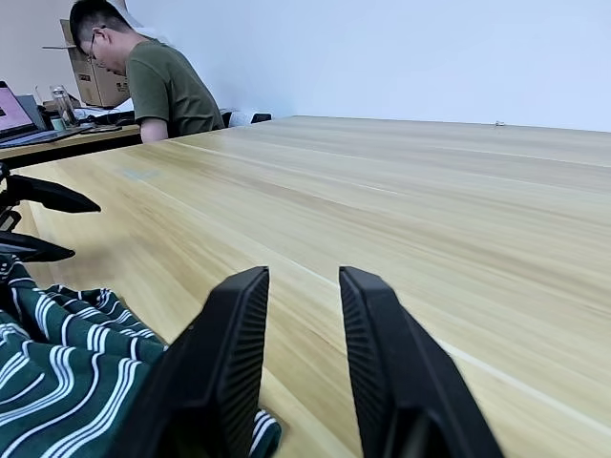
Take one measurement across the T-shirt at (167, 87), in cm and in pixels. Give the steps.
True size ≈ 23.8 cm
Edges: (130, 95), (201, 81)
Apparent size = √((201 − 130)² + (95 − 81)²) = 72 px
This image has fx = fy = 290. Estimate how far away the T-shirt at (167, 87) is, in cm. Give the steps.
Distance = focal length × true size ÷ apparent size = 290 × 23.8 ÷ 72 = 95.9 cm
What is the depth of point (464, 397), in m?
0.055
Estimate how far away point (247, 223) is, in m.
0.345
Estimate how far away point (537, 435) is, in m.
0.132
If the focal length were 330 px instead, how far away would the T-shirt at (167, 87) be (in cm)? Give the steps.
Distance = focal length × true size ÷ apparent size = 330 × 23.8 ÷ 72 = 109.1 cm
